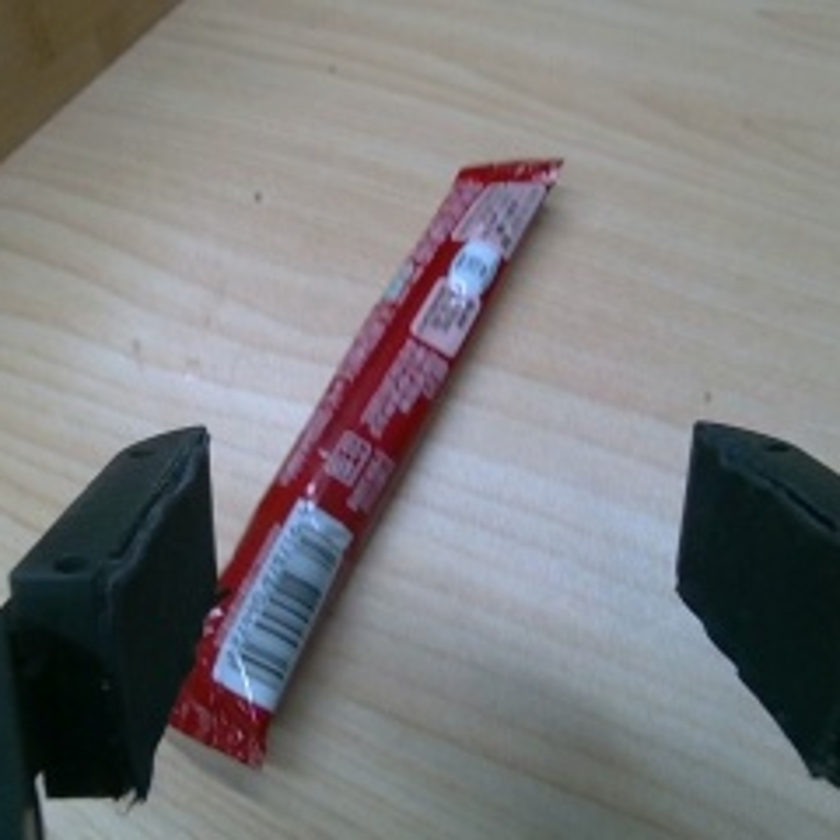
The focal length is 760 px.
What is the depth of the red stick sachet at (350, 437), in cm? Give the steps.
Real span: about 2.0 cm
Edges: (309, 416), (399, 462)
Apparent span = sqrt((399 - 309)^2 + (462 - 416)^2) = 101 px
Depth = focal length * real span / apparent span = 760 * 2.0 / 101 = 15.0 cm
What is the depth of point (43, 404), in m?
0.172
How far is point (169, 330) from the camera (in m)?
0.182
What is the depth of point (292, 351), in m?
0.175
